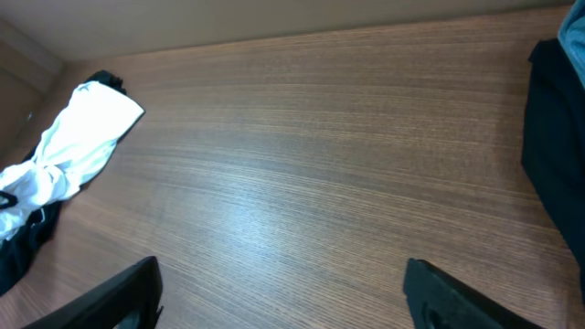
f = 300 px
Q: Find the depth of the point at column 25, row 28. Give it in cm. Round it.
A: ~73 cm
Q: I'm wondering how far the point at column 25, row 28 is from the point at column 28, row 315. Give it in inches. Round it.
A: ~27 in
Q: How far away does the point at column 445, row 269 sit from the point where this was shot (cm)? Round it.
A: ~25 cm
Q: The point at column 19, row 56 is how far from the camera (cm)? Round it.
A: ~77 cm
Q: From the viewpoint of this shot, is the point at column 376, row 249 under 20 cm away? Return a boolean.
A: false
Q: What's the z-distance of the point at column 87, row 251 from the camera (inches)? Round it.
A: ~18 in
